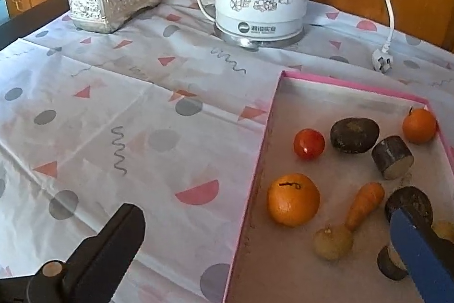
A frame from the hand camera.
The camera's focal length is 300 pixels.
Would the left arm have the shorter reach to the carrot, if arms stood at the photo's left and right edges?
no

Compared with the right side of the image, does the left side show more or less of the carrot?
less

